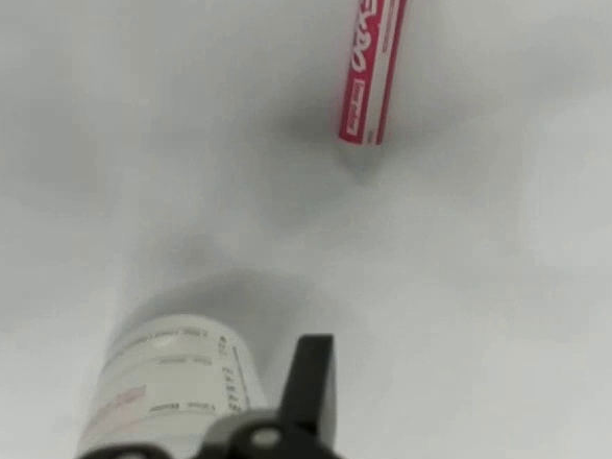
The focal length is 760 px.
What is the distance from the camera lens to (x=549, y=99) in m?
0.322

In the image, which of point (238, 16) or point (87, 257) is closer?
point (238, 16)

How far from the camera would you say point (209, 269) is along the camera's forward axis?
1.080ft

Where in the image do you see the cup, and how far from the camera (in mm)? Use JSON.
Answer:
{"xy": [175, 380], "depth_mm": 280}

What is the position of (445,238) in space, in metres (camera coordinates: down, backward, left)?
(0.004, -0.343, -0.063)

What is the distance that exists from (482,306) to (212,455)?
0.857 feet

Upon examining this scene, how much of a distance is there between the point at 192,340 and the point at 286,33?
0.125 meters

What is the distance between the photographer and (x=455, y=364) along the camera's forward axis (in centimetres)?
37.4

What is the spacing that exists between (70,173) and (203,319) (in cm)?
8.0

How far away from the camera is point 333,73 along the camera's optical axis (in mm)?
303

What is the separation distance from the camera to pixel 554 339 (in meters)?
0.378

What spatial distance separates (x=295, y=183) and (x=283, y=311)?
0.061m

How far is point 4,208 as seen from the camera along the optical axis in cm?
30.4

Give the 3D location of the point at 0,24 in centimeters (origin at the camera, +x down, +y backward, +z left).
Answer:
(-6.9, -27.8, 10.2)

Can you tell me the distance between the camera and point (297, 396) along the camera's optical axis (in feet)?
0.424

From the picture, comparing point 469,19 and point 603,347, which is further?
point 603,347

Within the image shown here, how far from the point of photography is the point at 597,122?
0.330 m

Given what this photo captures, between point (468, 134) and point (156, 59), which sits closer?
point (156, 59)
